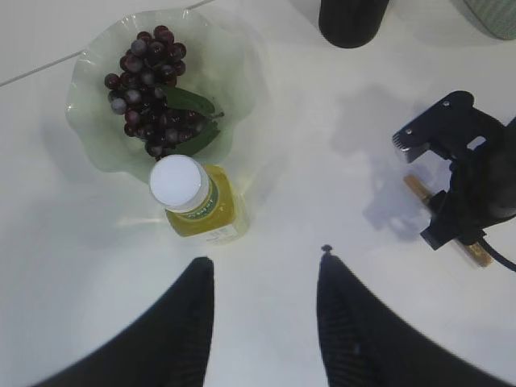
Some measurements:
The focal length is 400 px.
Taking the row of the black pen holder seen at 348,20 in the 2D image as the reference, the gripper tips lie below it.
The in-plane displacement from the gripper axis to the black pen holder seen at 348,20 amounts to 10 cm right and 8 cm up.
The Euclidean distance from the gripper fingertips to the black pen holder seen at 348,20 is 42 cm.
